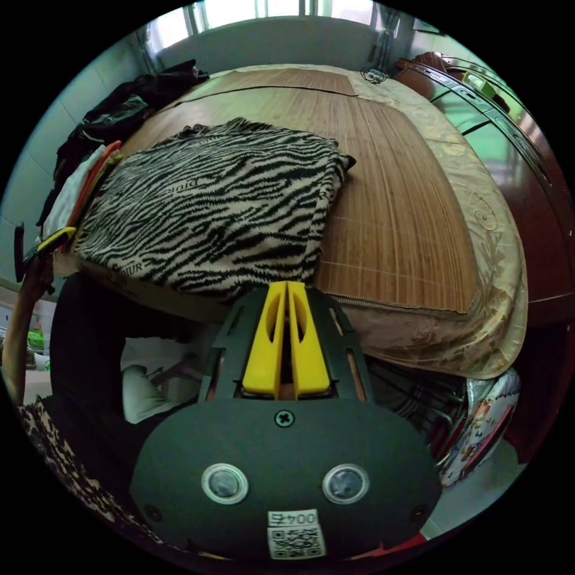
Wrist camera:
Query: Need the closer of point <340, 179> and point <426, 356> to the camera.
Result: point <426, 356>
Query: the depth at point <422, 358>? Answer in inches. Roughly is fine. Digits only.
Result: 6
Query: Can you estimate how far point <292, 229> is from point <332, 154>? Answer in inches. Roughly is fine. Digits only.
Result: 6
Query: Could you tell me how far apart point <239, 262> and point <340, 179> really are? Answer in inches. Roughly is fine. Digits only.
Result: 8
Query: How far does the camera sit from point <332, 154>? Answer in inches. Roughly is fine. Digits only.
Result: 8
